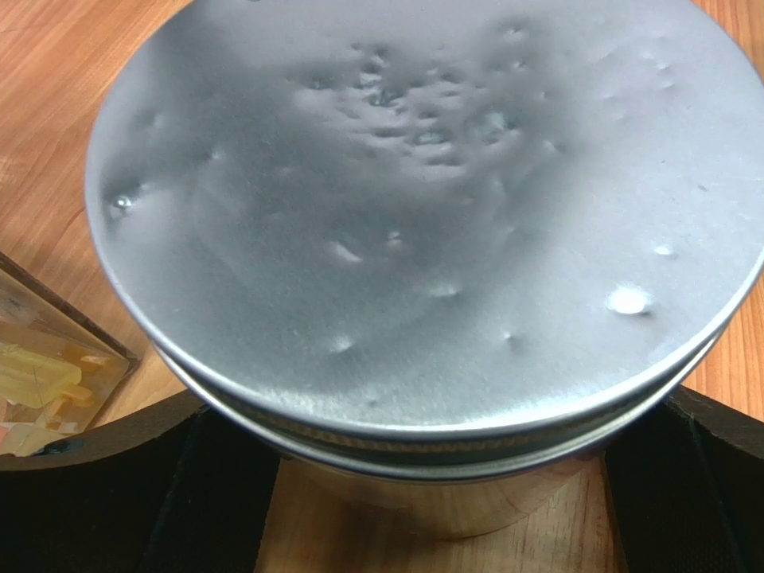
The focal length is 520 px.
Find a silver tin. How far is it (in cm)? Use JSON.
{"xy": [433, 215], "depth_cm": 5.7}
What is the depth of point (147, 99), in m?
0.07
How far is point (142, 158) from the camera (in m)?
0.06
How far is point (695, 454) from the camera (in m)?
0.09
